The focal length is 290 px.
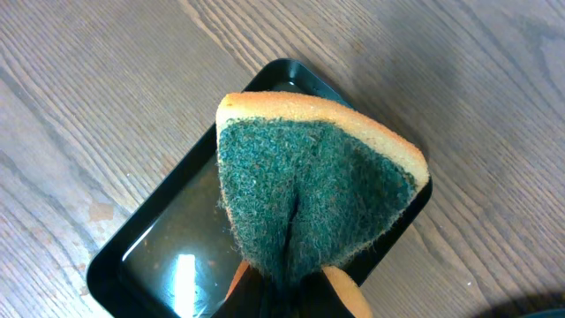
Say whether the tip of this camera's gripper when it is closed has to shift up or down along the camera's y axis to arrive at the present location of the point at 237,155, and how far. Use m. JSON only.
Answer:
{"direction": "up", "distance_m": 0.035}

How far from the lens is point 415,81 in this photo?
0.303 m

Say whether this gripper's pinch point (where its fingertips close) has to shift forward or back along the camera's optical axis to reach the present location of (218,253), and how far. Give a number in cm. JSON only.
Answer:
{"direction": "forward", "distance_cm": 18.7}

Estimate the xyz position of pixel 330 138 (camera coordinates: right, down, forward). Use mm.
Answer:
(11, -5, 70)

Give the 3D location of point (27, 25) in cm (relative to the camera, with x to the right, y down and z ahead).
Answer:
(-28.4, -14.8, 31.4)

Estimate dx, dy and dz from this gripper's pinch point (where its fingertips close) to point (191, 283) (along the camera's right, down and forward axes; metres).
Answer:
(-0.091, 0.088, 0.184)

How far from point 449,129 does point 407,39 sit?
0.107m

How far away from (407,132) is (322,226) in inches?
10.19

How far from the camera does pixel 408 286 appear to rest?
0.918 feet

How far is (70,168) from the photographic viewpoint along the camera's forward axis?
11.64 inches

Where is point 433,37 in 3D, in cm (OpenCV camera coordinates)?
(16.1, -13.2, 30.9)

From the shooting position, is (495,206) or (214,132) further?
(495,206)

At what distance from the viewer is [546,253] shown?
0.282 meters

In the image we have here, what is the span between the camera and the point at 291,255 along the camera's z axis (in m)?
0.074

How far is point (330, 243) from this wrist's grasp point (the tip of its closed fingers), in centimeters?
3.0

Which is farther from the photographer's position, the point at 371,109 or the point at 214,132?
the point at 371,109

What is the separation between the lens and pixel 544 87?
301 mm

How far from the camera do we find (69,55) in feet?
1.016

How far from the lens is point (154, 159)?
0.972 feet

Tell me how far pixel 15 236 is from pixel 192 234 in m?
0.182

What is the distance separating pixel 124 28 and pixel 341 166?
13.44 inches

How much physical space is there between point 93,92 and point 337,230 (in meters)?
0.332

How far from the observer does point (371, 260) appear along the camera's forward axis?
25.7 centimetres

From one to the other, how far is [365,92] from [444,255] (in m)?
0.183
